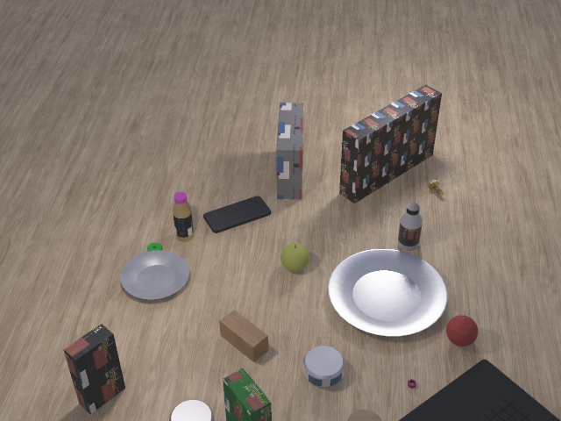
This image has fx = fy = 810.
distance camera the surface at (379, 102)
(in feet) Approximately 7.9 ft.
Distance of the surface at (18, 314) relative to the plate at pixel (387, 292), in feet? Approximately 2.7 ft.
Judging from the image, how far is the bottle at pixel (410, 228) from the box at pixel (388, 143), in feet? Approximately 0.8 ft.
For this image, determine the depth of the plate at pixel (387, 292). (in feet) Approximately 6.0 ft.
From the camera, how far is the bottle at pixel (410, 228), in feet? Approximately 6.2 ft.
I'm wondering how far the surface at (374, 290) is from the surface at (483, 372). (in feet) Approximately 1.0 ft.
which of the surface at (483, 372) and the surface at (17, 3) does the camera see from farther away The surface at (17, 3).
